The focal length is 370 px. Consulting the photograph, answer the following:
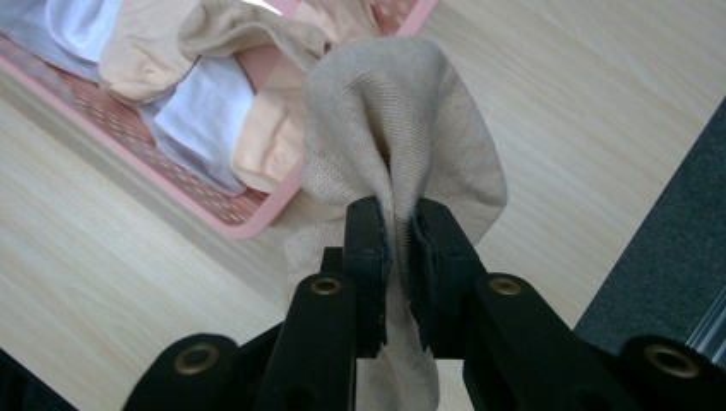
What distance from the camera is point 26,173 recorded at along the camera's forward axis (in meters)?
0.303

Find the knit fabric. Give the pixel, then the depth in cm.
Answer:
[403, 120], 10.4 cm

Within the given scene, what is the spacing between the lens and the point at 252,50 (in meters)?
0.307

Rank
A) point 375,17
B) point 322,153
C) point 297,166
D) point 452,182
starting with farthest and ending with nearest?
point 375,17
point 297,166
point 452,182
point 322,153

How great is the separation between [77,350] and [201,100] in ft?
0.716

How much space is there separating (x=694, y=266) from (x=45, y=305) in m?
1.318

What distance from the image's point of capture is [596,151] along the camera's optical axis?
0.304 meters

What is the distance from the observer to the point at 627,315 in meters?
0.951

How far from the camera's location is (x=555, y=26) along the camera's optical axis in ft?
1.034

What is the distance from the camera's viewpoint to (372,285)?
0.248 feet

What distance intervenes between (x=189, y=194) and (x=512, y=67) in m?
0.270

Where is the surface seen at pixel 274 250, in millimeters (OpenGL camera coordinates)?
(-69, -36, -295)

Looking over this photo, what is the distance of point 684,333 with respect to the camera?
96.8cm

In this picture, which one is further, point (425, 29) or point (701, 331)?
point (701, 331)

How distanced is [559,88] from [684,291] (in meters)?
1.001

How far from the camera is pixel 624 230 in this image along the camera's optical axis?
0.977 feet

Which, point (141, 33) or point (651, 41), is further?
point (651, 41)

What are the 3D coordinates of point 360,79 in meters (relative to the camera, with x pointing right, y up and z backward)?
(-0.001, 0.033, -0.098)
